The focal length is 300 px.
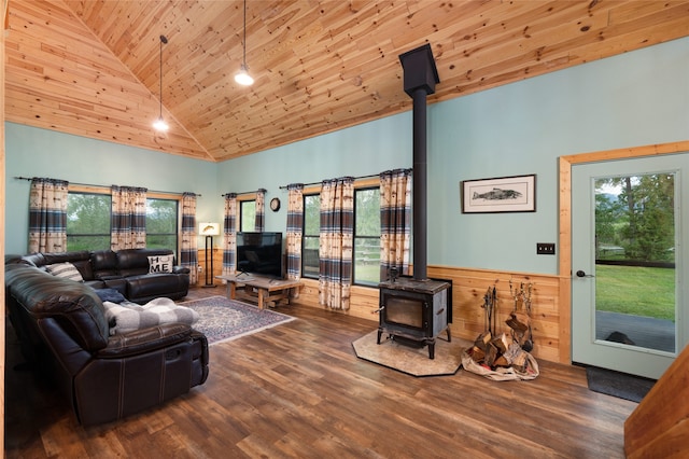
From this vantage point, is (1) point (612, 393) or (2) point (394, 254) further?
(2) point (394, 254)

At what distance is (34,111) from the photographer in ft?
15.9

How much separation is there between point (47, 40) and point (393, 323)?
249 inches

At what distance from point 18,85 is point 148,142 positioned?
1.87 metres

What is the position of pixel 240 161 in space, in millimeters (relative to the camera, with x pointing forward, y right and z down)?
(6723, -2327, -1531)

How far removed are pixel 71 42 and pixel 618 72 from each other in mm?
7134

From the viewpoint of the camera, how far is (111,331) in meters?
2.12

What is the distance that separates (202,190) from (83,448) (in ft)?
19.7

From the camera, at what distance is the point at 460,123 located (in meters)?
3.70

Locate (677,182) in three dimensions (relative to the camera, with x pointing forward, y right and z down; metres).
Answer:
(2.60, 2.88, -0.41)

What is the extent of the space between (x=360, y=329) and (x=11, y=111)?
6343mm

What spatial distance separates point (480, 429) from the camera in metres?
2.04

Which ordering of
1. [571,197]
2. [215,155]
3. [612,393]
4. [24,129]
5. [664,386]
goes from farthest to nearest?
[215,155] > [24,129] > [571,197] > [612,393] > [664,386]

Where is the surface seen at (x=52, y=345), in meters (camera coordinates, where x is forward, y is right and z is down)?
(1.80, -1.75, 0.69)

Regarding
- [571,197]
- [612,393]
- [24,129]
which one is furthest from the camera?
[24,129]

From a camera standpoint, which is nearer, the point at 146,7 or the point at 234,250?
the point at 146,7

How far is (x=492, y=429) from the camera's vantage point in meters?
2.04

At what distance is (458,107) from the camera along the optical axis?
146 inches

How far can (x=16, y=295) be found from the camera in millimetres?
2061

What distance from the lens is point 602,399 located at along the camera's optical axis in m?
2.39

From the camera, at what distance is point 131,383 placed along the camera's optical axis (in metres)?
2.05

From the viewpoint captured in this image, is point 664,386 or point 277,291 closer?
point 664,386

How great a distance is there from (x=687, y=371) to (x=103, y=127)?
7.81m
